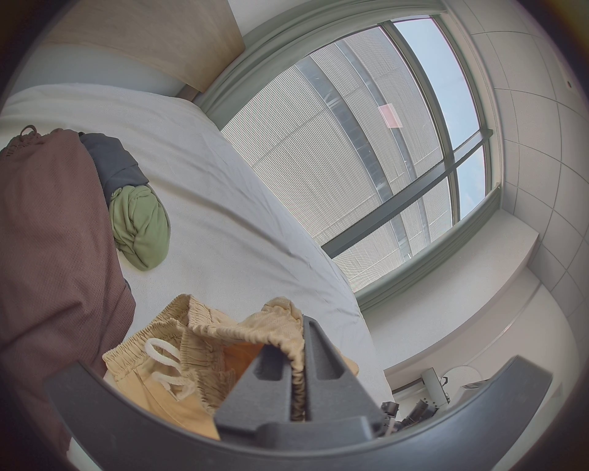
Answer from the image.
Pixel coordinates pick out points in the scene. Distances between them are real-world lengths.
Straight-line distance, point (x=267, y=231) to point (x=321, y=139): 2.9 ft.
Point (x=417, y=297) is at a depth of 5.2 ft.
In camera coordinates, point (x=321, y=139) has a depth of 3.5 ft.
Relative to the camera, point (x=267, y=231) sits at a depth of 2.0 ft.
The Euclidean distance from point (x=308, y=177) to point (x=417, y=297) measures 6.2 ft.
